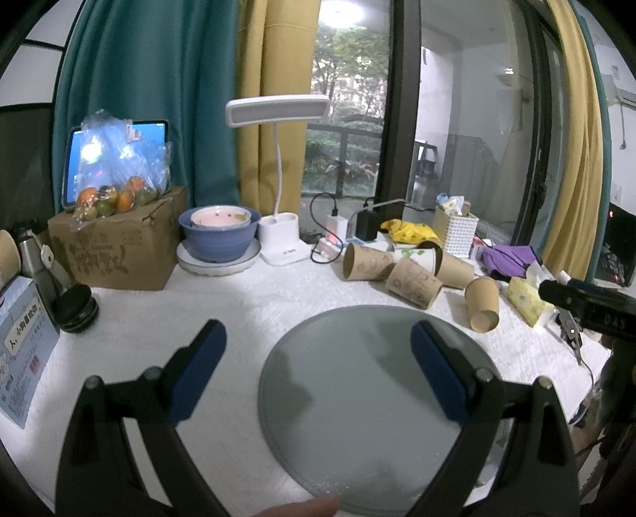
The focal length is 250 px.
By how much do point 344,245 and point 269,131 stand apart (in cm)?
29.6

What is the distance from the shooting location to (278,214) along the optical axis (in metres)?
0.532

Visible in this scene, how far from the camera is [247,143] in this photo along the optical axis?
1.444ft

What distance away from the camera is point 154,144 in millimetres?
374

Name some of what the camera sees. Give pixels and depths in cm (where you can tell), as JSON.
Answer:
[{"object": "plain cup", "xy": [483, 304], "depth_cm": 32.0}, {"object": "black lid", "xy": [76, 308]}, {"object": "printed cup", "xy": [413, 282], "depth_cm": 38.2}]

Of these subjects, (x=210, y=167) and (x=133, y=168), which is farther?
(x=210, y=167)

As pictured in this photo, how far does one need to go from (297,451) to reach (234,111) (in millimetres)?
411

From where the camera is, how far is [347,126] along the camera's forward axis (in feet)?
1.964

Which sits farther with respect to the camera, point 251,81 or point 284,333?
point 251,81

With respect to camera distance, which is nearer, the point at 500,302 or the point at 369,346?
the point at 369,346

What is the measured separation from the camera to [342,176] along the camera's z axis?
0.666 meters

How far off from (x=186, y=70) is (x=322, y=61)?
1.142 feet

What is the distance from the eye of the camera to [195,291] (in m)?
0.375

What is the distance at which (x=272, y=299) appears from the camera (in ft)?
1.272

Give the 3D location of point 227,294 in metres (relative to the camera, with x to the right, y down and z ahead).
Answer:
(-0.148, 0.060, 0.384)

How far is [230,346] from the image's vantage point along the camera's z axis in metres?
0.284

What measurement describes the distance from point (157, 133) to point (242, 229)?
1.026 feet

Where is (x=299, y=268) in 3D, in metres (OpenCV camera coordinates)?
(-0.034, 0.022, 0.490)
